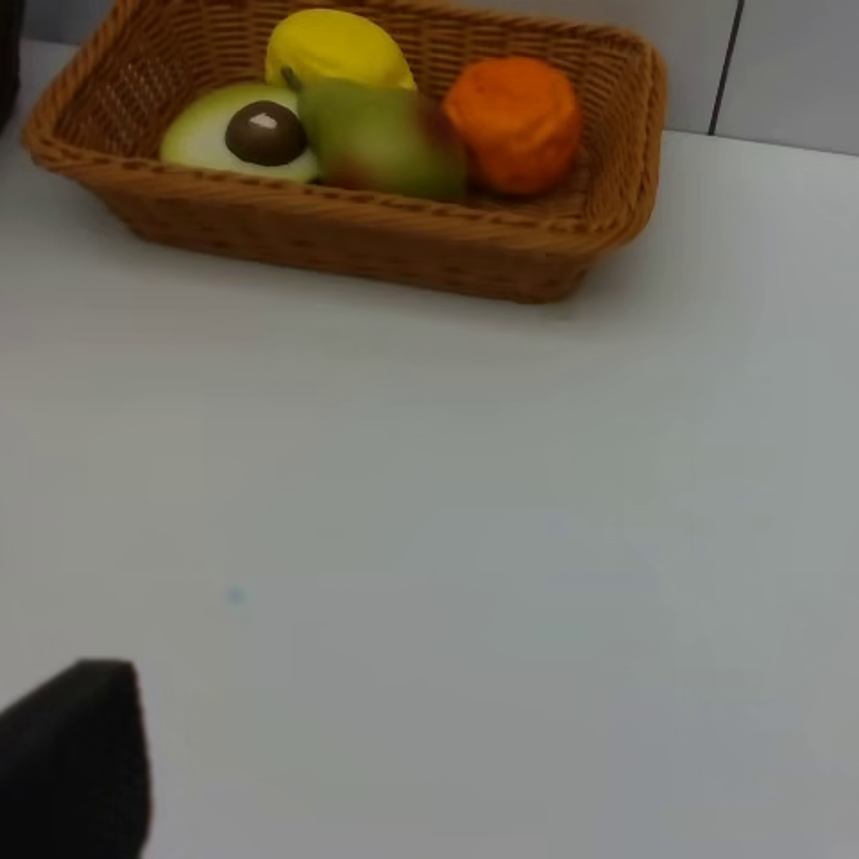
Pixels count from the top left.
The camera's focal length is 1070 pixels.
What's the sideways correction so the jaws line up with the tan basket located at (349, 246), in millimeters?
Maybe 97 mm to the left.

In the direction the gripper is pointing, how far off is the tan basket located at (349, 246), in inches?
That'd be 16.5 in.

